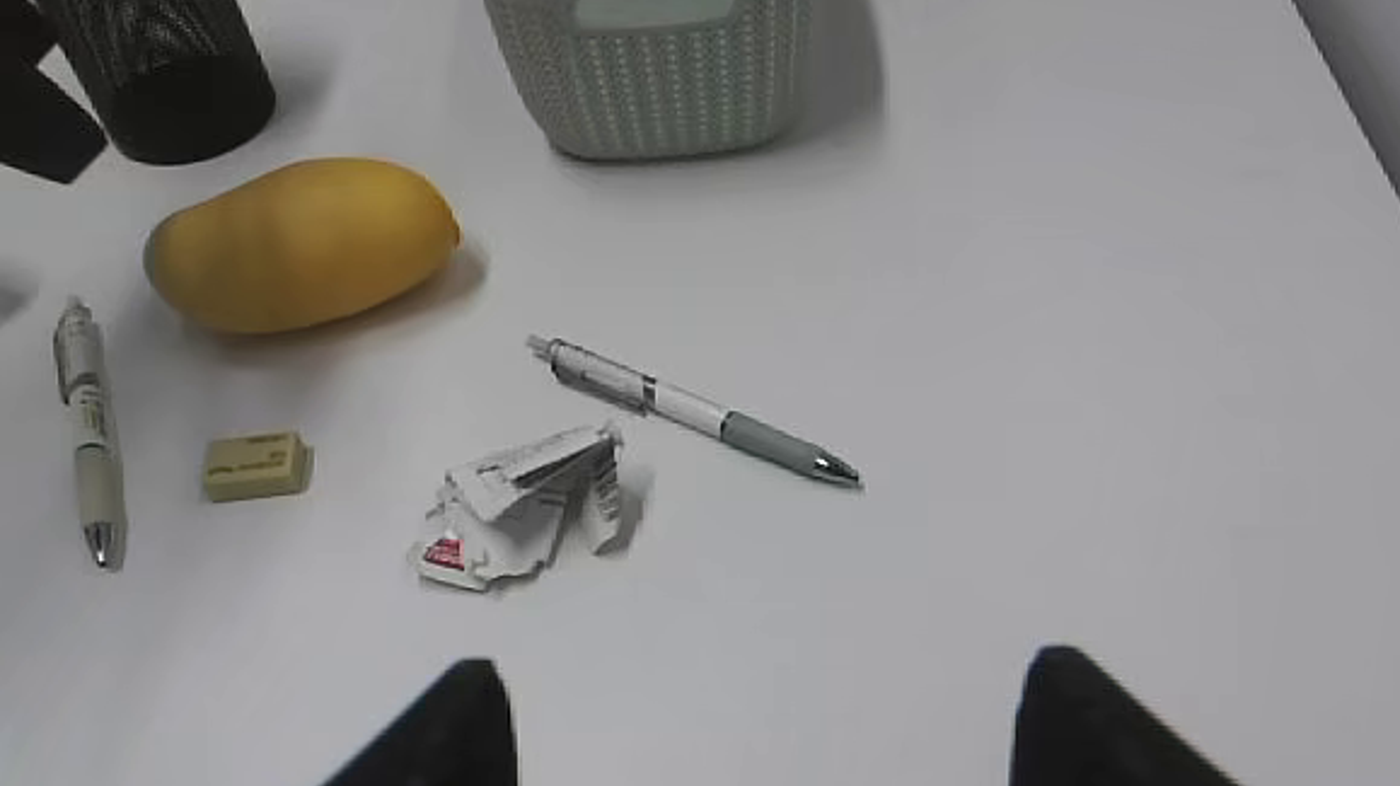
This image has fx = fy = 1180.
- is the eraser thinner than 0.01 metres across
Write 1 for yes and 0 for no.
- 0
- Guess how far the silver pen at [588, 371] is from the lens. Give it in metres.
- 0.452 metres.
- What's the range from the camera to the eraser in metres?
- 0.427 metres.
